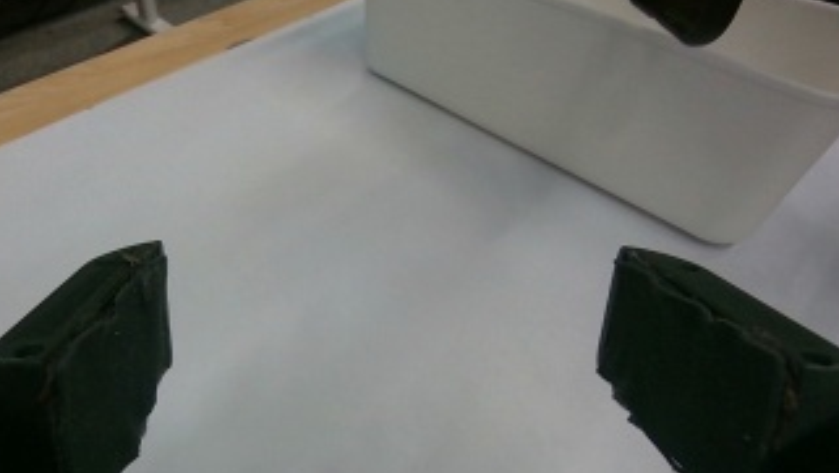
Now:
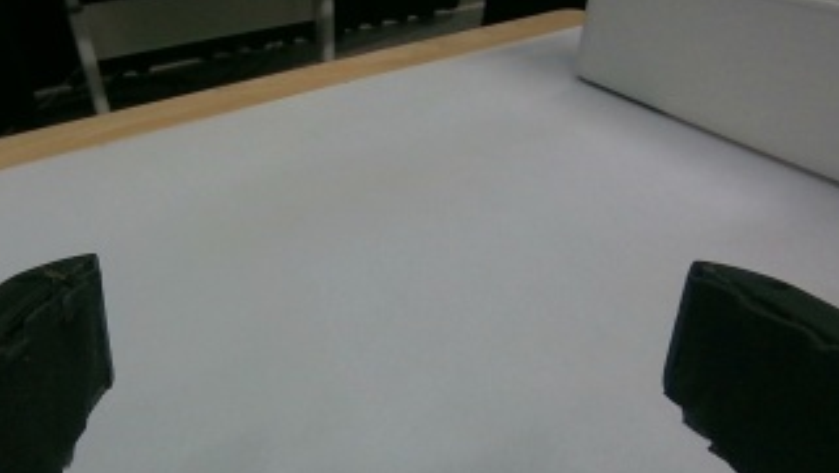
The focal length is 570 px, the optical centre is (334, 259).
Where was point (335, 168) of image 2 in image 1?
[58, 260]
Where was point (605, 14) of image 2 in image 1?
[381, 0]
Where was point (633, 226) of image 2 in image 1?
[413, 298]
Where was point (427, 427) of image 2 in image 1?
out of view
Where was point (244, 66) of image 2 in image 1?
[50, 3]
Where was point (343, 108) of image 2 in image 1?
[80, 150]
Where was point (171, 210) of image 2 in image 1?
out of view
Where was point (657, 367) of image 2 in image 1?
out of view
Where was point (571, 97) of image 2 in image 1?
[357, 100]
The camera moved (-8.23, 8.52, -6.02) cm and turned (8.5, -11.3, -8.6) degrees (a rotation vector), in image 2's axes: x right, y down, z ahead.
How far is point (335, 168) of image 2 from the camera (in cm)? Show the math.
Same point in image 1: (58, 260)
Lens distortion: small
With the camera's turn undone = (58, 260) rotated by (-8.5, 11.3, 8.6) degrees = (181, 311)
Shift in x = 181 - 335 = -154 px
Pixels from centre = 181 - 334 = -153 px
Depth = (focal length * move right - pixels from centre * move ahead) / shift = (570 * (-8.23) - (-153) * (-6.02)) / (-154) = (-4691.1 - 921.06) / (-154) = -5612.16 / (-154) = 36.4 cm
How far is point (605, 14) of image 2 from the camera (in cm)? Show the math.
Same point in image 1: (381, 0)
Lens distortion: small
With the camera's turn undone = (381, 0) rotated by (-8.5, 11.3, 8.6) degrees = (524, 106)
Shift in y = 106 - 14 = 92 px
Pixels from centre = 106 - 259 = -153 px
Depth = (focal length * move down - pixels from centre * move ahead) / shift = (570 * 8.52 - (-153) * (-6.02)) / 92 = (4856.4 - 921.06) / 92 = 3935.34 / 92 = 42.8 cm
